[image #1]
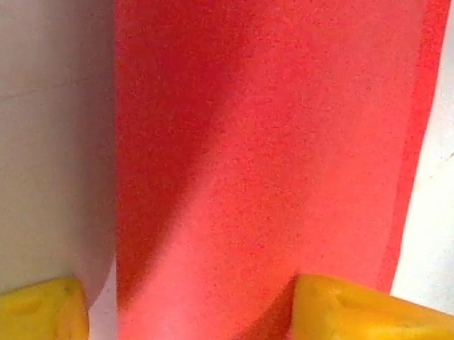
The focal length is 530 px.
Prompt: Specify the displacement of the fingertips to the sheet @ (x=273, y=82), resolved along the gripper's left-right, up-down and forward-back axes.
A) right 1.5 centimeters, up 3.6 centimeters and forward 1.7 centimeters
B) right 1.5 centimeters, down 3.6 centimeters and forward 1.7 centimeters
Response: A

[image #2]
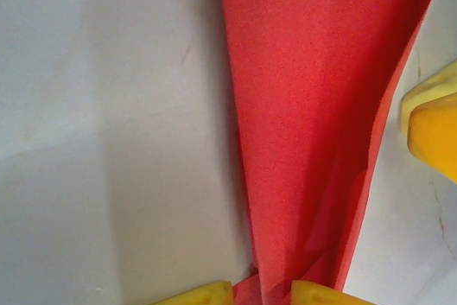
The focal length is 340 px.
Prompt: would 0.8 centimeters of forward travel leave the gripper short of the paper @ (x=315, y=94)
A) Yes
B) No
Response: A

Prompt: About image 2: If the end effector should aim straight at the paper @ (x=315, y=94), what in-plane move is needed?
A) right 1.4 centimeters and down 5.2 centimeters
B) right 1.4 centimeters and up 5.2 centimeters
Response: B

